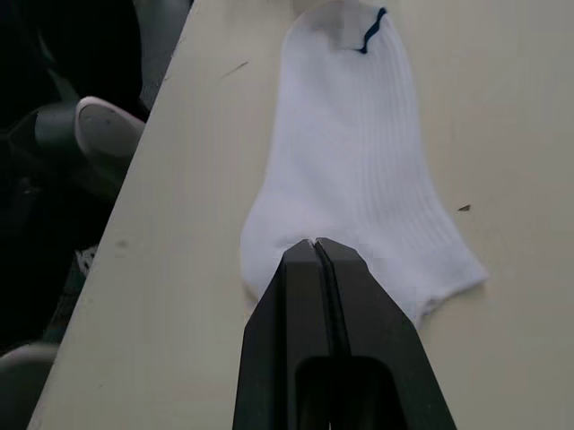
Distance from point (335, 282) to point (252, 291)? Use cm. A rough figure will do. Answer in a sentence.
From point (252, 291) to point (335, 282) it is 7 cm.

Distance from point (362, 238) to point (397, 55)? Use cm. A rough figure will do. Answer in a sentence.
From point (397, 55) to point (362, 238) it is 13 cm.

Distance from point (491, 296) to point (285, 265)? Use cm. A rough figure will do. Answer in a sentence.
From point (285, 265) to point (491, 296) it is 10 cm.

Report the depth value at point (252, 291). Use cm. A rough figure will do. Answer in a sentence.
In camera coordinates, point (252, 291) has a depth of 13 cm.

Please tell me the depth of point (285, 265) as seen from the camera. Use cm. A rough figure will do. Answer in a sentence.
In camera coordinates, point (285, 265) has a depth of 7 cm.

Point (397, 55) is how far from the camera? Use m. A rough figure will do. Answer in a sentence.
The z-distance from the camera to point (397, 55) is 0.21 m.

